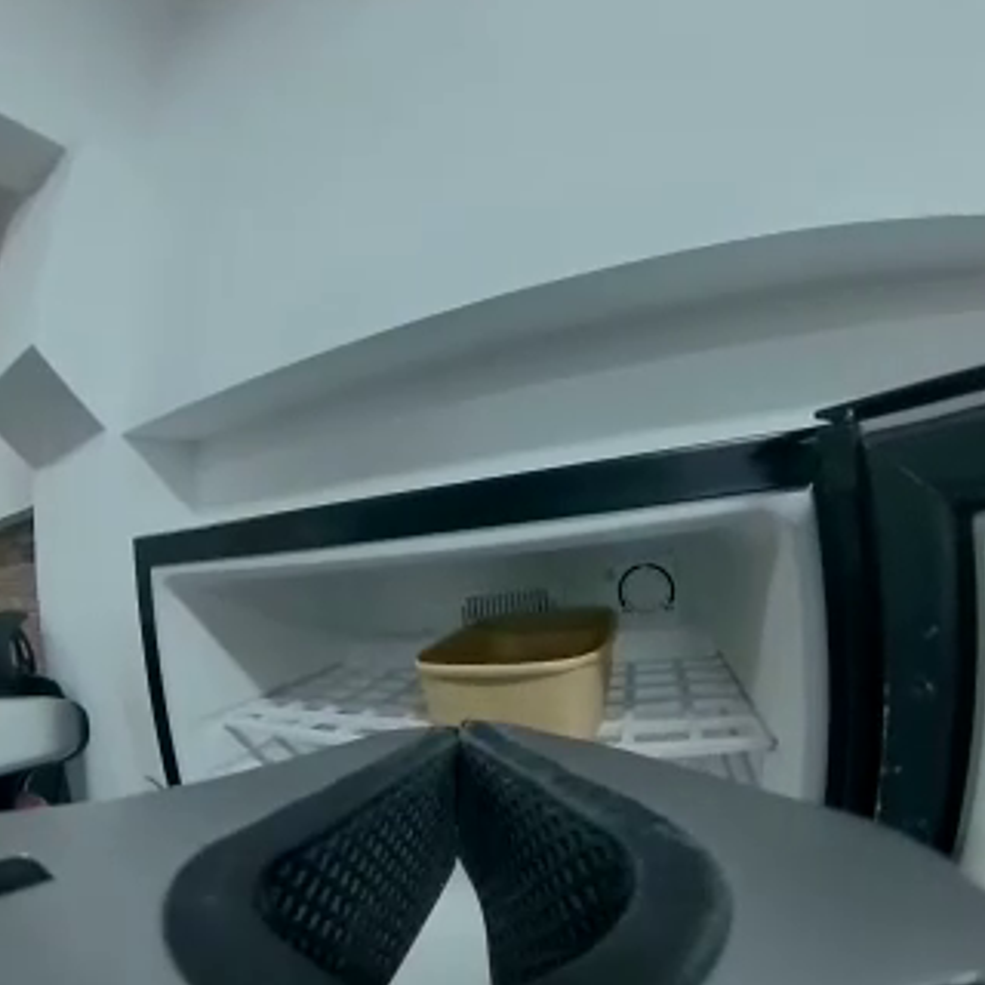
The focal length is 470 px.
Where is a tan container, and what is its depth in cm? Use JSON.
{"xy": [518, 672], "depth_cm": 23.3}
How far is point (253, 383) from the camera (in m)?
0.647
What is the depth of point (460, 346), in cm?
62.5
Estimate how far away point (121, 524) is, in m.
0.737
